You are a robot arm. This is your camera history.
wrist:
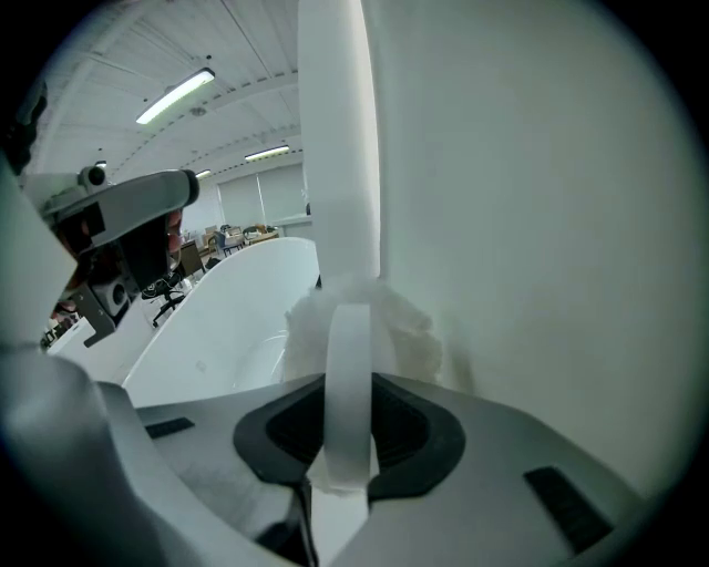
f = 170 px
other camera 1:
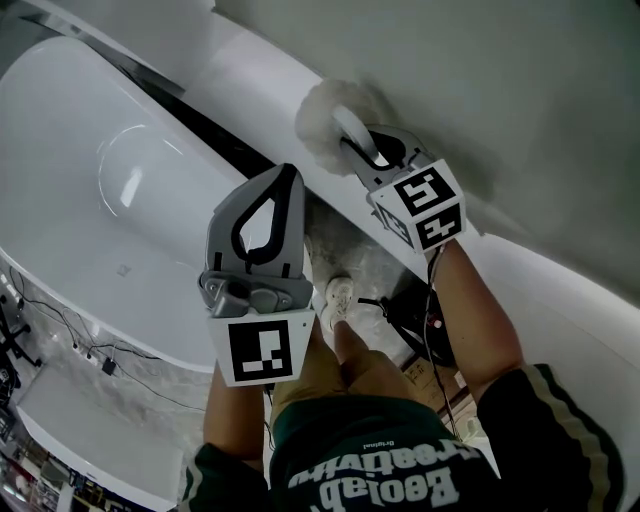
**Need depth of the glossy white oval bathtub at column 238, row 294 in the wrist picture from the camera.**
The photo places the glossy white oval bathtub at column 238, row 294 in the wrist picture at a depth of 79.3 cm.

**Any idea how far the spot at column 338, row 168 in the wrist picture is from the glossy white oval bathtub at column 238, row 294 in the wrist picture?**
Going straight from the spot at column 338, row 168 in the wrist picture to the glossy white oval bathtub at column 238, row 294 in the wrist picture covers 79.6 cm.

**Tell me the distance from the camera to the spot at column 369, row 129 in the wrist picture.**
The z-distance from the camera to the spot at column 369, row 129 in the wrist picture is 30.7 cm.

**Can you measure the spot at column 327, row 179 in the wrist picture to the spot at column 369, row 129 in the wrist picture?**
A straight line from the spot at column 327, row 179 in the wrist picture to the spot at column 369, row 129 in the wrist picture would be 16.0 cm long.

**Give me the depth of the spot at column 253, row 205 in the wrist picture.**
The camera sees the spot at column 253, row 205 in the wrist picture at a depth of 488.7 cm.

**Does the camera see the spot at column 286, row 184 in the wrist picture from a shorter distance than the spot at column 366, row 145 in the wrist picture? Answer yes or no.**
No

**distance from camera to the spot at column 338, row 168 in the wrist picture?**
From where the picture was taken, the spot at column 338, row 168 in the wrist picture is about 35.5 cm away.

